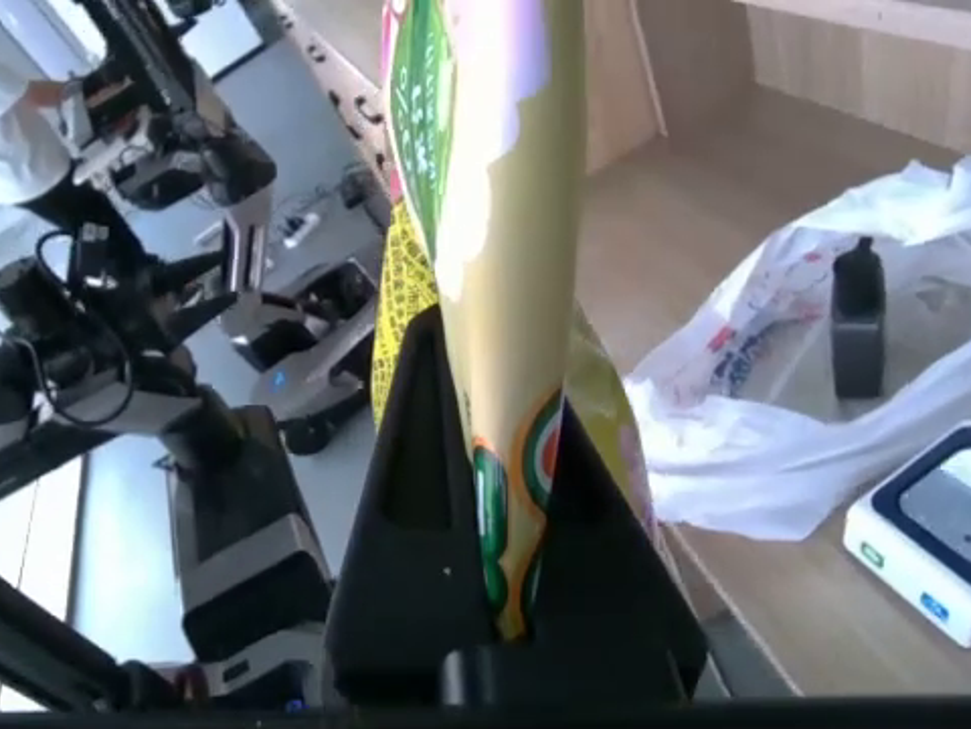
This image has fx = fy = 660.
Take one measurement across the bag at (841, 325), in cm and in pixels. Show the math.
Real size ≈ 21.3 cm
Edge pixels: (778, 231), (922, 446)
Size in pixels = √((922 - 778)² + (446 - 231)²) = 259 px
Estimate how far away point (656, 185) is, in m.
0.887
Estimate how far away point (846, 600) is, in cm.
48.0
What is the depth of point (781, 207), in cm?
75.1
